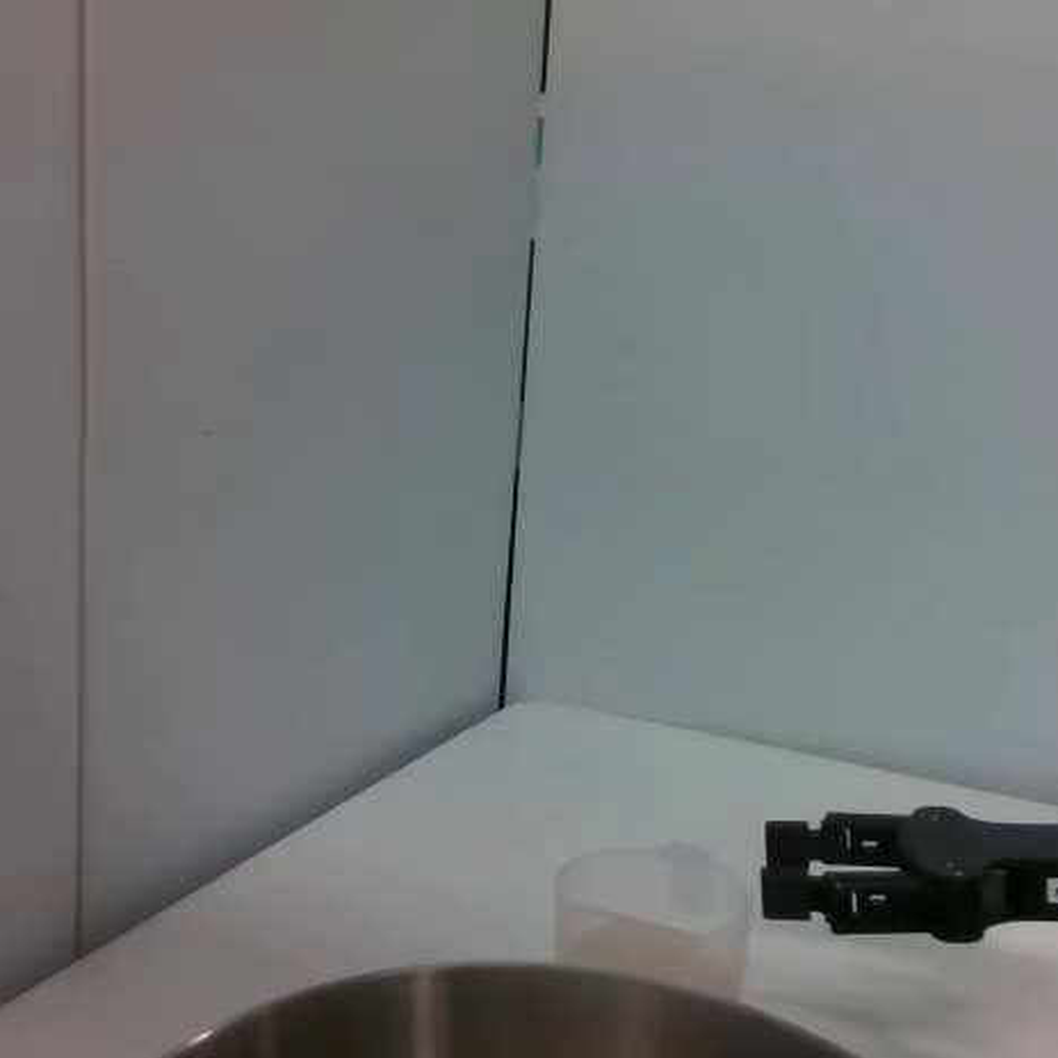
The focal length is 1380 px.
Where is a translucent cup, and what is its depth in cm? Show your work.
Location: (648, 894)
Edges: (556, 890), (746, 929)
Size in the image = √((746 - 556)² + (929 - 890)²) = 194 px
True size ≈ 7.0 cm
Depth = focal length · true size / size in the image = 1380 · 7.0 / 194 = 49.8 cm
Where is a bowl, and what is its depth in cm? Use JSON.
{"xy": [457, 1027], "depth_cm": 40.9}
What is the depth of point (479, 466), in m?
0.871
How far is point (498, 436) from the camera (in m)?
0.889
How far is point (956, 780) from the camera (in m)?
0.853
